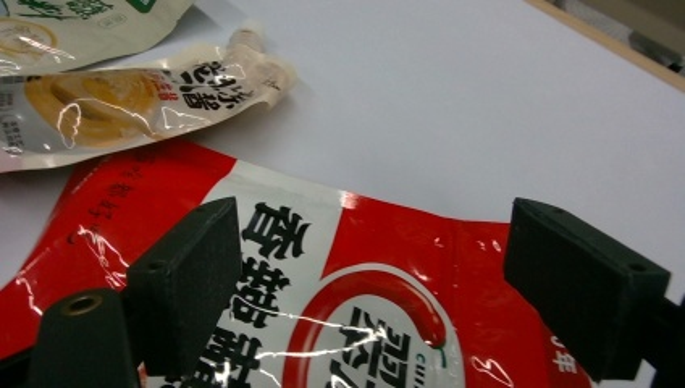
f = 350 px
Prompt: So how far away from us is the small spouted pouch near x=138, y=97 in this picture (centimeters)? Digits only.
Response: 15.9

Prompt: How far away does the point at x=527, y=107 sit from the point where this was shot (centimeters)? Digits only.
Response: 25.0

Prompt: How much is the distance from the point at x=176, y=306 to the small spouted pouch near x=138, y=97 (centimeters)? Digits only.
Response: 13.0

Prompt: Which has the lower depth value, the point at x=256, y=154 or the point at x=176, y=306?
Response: point at x=176, y=306

